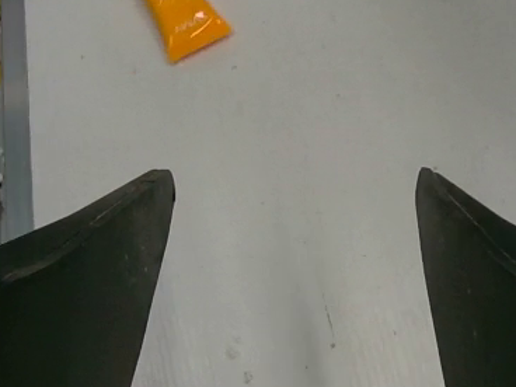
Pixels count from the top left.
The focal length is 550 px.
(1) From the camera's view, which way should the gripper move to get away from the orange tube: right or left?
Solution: right
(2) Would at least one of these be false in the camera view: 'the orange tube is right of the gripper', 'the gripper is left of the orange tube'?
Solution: yes
